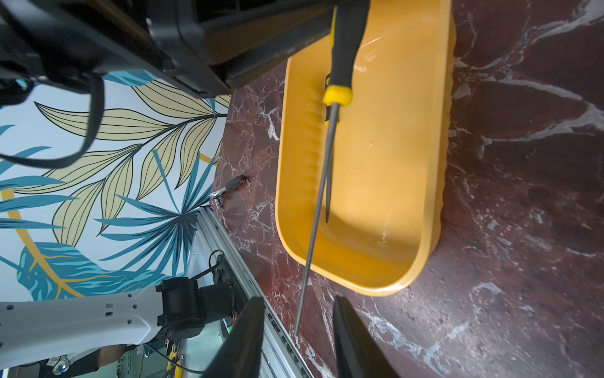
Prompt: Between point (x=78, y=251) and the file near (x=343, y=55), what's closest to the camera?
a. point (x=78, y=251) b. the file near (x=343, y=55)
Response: b

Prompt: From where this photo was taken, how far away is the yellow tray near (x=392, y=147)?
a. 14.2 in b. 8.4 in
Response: b

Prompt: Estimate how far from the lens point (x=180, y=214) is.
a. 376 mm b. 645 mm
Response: b

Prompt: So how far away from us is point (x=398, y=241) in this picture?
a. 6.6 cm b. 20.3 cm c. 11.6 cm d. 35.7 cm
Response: b

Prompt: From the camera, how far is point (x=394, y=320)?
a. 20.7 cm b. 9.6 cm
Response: a

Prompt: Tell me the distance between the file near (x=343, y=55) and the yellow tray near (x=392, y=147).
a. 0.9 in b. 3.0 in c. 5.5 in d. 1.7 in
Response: c

